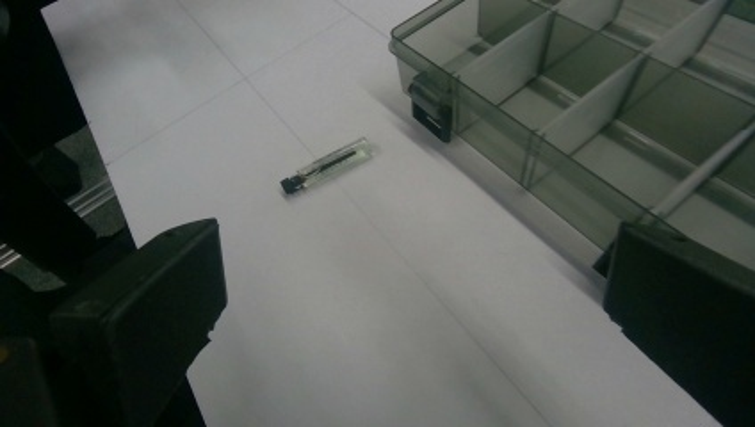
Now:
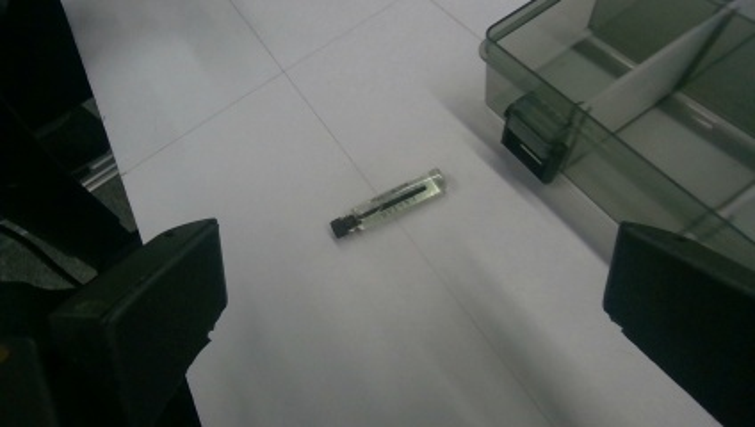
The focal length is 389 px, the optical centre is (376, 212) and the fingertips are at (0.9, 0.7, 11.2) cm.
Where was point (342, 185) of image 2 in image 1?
[290, 156]
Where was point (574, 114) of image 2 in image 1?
[450, 82]
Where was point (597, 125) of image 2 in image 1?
[466, 88]
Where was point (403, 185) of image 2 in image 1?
[337, 151]
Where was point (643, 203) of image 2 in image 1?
[517, 152]
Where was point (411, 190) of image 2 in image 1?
[344, 154]
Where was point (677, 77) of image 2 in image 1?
[535, 62]
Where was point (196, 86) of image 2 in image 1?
[172, 93]
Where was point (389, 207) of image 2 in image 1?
[327, 168]
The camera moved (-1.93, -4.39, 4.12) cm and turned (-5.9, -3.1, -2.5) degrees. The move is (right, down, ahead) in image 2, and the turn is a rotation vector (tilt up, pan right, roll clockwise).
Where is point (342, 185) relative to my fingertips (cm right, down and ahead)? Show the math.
Same point in image 1: (290, 156)
Lens distortion: small
Corrected for the turn = (290, 156) rotated by (5.9, 3.1, 2.5) degrees = (314, 112)
Parallax in y = 112 - 185 = -73 px
Pixels from centre = 112 - 212 = -100 px
Depth = (focal length * move down - pixels from centre * move ahead) / parallax = (389 * (-4.39) - (-100) * 4.12) / (-73) = (-1707.71 - (-412)) / (-73) = -1295.71 / (-73) = 17.7 cm
Right of the camera = (x - centre x) * depth / focal length = (342 - 376) * 17.7 / 389 = -1.5 cm
Down from the camera = (y - centre y) * depth / focal length = (185 - 212) * 17.7 / 389 = -1.2 cm
From the fingertips = (right, down, depth) - fingertips = (-1.5, -1.2, 17.7) - (0.9, 0.7, 11.2) = (-2.4, -1.9, 6.5) cm
Is that point where the fingertips would close? no
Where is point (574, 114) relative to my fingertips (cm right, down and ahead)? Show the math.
Same point in image 1: (450, 82)
Lens distortion: small
Corrected for the turn = (450, 82) rotated by (5.9, 3.1, 2.5) degrees = (482, 38)
Parallax in x = 482 - 574 = -92 px
Pixels from centre = 482 - 376 = 106 px
Depth = (focal length * move right - pixels from centre * move ahead) / parallax = (389 * (-1.93) - 106 * 4.12) / (-92) = (-750.77 - 436.72) / (-92) = -1187.49 / (-92) = 12.9 cm
Right of the camera = (x - centre x) * depth / focal length = (574 - 376) * 12.9 / 389 = 6.6 cm
Down from the camera = (y - centre y) * depth / focal length = (114 - 212) * 12.9 / 389 = -3.2 cm
From the fingertips = (right, down, depth) - fingertips = (6.6, -3.2, 12.9) - (0.9, 0.7, 11.2) = (5.7, -3.9, 1.7) cm
Is that point where the fingertips would close? no
